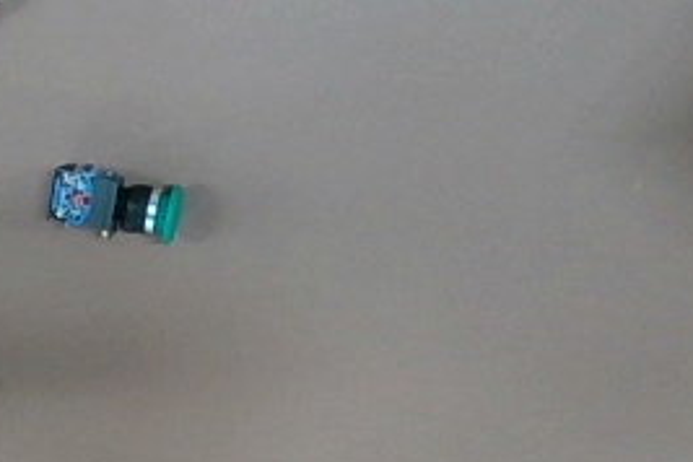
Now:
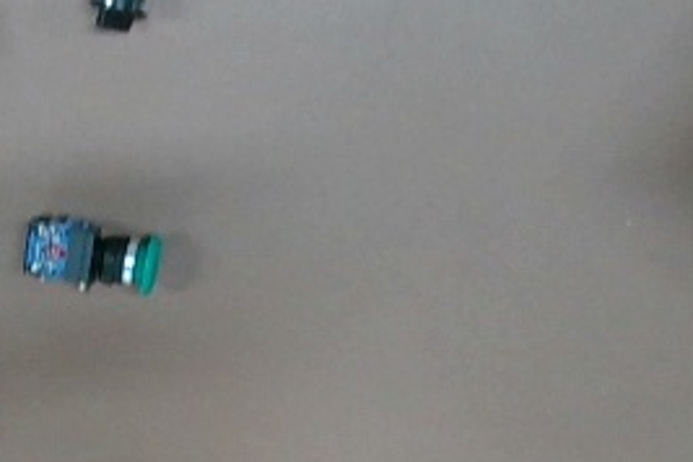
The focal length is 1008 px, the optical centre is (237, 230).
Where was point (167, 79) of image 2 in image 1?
[192, 32]
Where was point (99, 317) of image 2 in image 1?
[121, 266]
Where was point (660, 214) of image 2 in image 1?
[670, 176]
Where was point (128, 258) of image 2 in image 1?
[150, 206]
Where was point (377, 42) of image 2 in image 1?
[398, 1]
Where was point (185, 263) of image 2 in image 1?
[205, 215]
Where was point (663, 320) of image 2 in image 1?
[670, 281]
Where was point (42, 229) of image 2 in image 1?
[67, 177]
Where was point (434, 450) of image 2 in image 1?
[444, 404]
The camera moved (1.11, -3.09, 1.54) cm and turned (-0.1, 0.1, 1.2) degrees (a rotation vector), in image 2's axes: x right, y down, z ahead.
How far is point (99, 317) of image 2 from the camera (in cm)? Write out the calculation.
Match in image 1: (121, 266)
Lens distortion: small
Corrected for the turn = (121, 266) rotated by (0.1, -0.1, -1.2) degrees = (120, 267)
Disparity in y = 267 − 317 = -50 px
Pixels from centre = 267 − 230 = 37 px
Depth = (focal length × move down − pixels from centre × move ahead) ÷ disparity = (1008 × (-3.09) − 37 × 1.54) ÷ (-50) = (-3114.72 − 56.98) ÷ (-50) = -3171.7 ÷ (-50) = 63.4 cm
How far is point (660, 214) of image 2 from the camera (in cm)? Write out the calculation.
Match in image 1: (670, 176)
Lens distortion: small
Corrected for the turn = (670, 176) rotated by (0.1, -0.1, -1.2) degrees = (667, 165)
Disparity in y = 165 − 214 = -49 px
Pixels from centre = 165 − 230 = -65 px
Depth = (focal length × move down − pixels from centre × move ahead) ÷ disparity = (1008 × (-3.09) − (-65) × 1.54) ÷ (-49) = (-3114.72 − (-100.1)) ÷ (-49) = -3014.62 ÷ (-49) = 61.5 cm
